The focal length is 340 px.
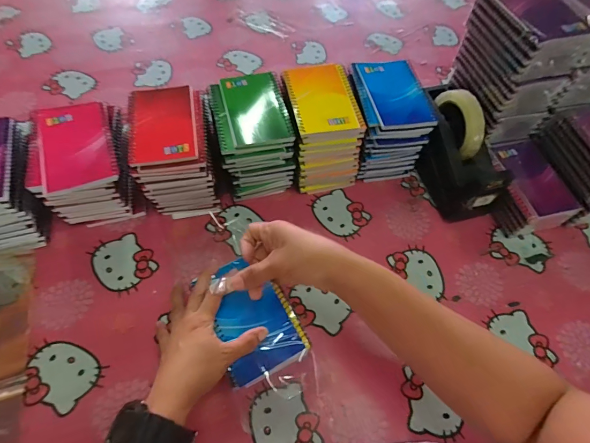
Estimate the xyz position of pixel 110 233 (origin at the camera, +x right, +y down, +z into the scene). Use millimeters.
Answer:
(-265, 17, 492)

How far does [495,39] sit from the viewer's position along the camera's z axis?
1.485 ft

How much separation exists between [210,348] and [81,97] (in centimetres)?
54.5

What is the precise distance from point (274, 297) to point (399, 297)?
16.0cm

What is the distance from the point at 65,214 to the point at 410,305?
1.482 ft

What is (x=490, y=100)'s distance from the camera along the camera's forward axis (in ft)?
1.601

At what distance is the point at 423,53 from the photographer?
2.440 ft

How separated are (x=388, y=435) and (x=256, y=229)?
28.1 centimetres

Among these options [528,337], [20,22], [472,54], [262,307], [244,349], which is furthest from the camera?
[20,22]

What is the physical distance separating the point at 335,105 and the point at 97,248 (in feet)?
1.267

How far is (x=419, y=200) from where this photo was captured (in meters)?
0.553

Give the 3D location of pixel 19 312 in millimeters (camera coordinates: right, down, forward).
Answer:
(-345, 114, 431)

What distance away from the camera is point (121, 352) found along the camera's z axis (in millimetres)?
417

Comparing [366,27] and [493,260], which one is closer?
[493,260]

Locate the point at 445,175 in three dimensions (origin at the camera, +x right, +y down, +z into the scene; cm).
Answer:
(22.5, -6.9, 51.4)

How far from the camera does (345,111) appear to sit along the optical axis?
0.471 metres

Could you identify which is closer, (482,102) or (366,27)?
(482,102)

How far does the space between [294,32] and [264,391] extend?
70.8cm

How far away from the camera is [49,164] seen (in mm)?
413

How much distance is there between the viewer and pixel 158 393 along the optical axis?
0.298m

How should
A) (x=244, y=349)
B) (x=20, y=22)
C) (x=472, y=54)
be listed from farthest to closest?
(x=20, y=22), (x=472, y=54), (x=244, y=349)

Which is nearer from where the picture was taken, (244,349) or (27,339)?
(244,349)

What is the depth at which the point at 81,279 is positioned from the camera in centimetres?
45.6
